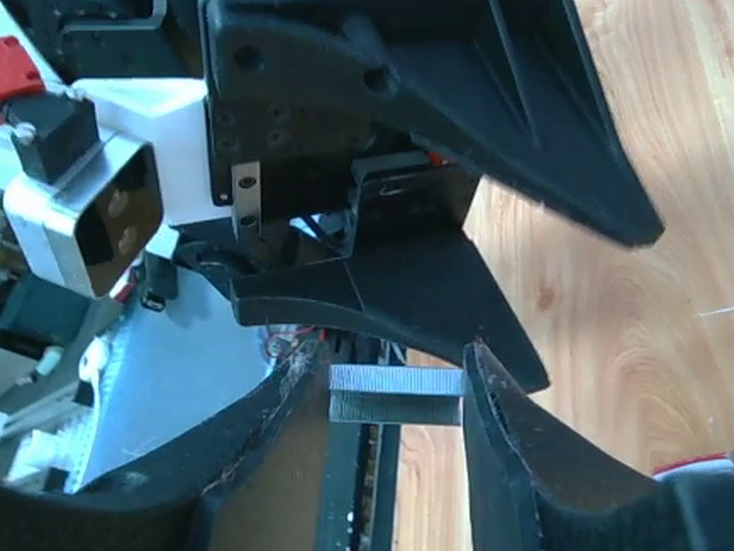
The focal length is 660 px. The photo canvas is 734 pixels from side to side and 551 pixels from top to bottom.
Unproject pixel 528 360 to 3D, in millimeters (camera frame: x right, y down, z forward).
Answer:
(60, 31, 241)

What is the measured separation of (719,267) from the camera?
0.316 meters

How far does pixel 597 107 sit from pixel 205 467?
0.143 meters

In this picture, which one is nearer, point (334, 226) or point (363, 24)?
point (363, 24)

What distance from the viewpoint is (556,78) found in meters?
0.184

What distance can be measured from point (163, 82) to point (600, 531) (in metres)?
0.202

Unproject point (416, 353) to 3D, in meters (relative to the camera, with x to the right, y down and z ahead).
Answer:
(0.035, 0.054, 0.458)

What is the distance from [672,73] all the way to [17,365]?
3.952 metres

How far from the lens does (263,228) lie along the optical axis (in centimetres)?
24.9

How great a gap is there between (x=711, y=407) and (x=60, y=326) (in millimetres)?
3734

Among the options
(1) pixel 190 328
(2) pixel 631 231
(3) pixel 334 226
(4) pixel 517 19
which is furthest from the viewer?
(1) pixel 190 328

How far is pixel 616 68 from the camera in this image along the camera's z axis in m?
0.435

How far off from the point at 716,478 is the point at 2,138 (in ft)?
1.438

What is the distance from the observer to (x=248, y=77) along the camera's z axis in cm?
16.6

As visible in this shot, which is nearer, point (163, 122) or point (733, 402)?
point (163, 122)

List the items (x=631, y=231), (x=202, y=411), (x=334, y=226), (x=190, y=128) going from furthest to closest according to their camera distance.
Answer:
1. (x=202, y=411)
2. (x=334, y=226)
3. (x=190, y=128)
4. (x=631, y=231)

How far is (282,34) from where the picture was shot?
15.8cm

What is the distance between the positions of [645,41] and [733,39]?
0.212 feet

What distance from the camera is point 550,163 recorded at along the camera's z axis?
16.5 centimetres

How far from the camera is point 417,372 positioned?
0.150 metres

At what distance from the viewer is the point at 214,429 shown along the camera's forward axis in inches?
3.76

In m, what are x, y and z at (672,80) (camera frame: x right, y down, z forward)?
(0.190, -0.121, 0.392)

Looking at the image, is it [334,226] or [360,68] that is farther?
[334,226]
